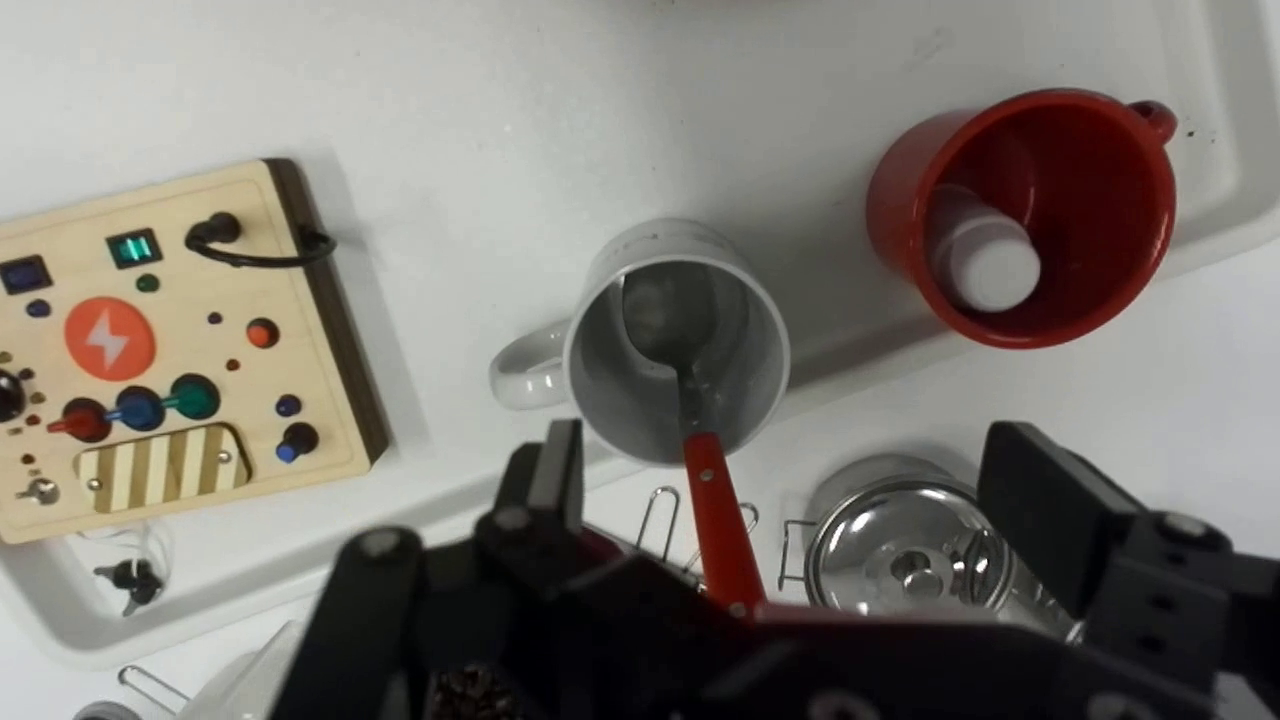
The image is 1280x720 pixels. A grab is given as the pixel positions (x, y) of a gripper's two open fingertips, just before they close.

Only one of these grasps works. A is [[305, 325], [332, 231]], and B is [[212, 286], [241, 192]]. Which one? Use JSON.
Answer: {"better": "B", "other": "misses"}

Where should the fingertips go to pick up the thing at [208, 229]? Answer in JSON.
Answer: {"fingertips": [[243, 285], [263, 217]]}

